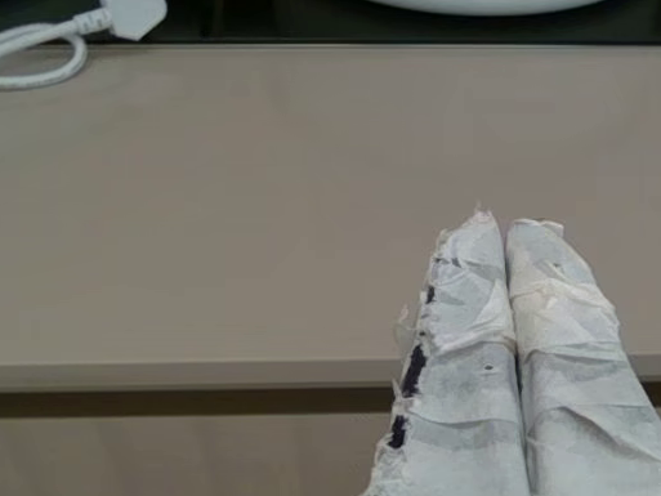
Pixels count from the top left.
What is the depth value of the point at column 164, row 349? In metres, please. The point at column 164, row 349 sits about 0.38m away.
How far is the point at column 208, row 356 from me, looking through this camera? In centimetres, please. Around 37cm.
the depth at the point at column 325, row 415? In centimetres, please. That's 39cm.
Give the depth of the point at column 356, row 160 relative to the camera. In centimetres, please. Around 47cm.
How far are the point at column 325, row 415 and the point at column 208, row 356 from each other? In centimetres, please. Looks like 6cm.
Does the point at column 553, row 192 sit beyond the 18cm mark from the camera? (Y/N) Y
